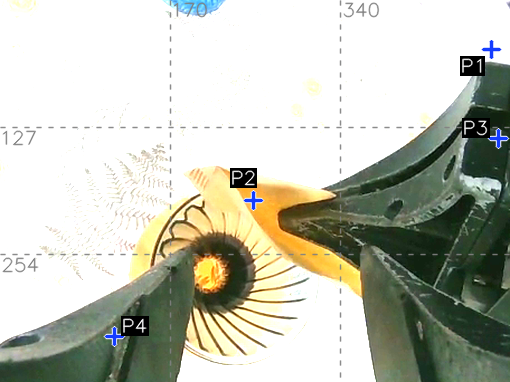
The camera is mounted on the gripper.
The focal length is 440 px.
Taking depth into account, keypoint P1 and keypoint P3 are 67.7cm apart.
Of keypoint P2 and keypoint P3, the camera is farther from keypoint P2.
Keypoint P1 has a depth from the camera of 67.9cm.
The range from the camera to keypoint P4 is 8.0cm.
